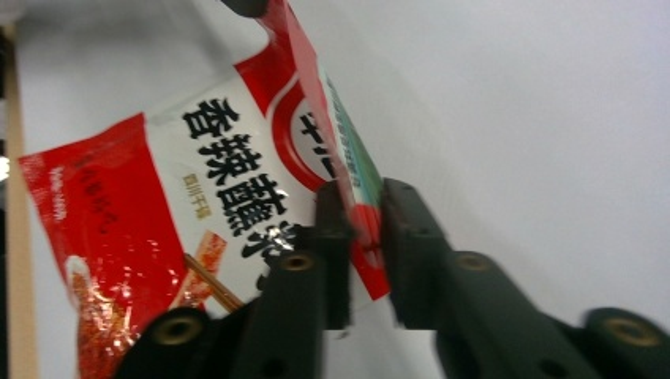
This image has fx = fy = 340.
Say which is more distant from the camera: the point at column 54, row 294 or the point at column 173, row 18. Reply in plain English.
My answer is the point at column 173, row 18.

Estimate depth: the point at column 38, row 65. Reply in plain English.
Approximately 9 inches.

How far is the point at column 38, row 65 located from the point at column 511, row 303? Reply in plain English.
roughly 12 inches

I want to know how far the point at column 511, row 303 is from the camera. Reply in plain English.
Depth: 2 inches.

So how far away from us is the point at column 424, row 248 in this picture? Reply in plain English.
Its depth is about 3 inches.

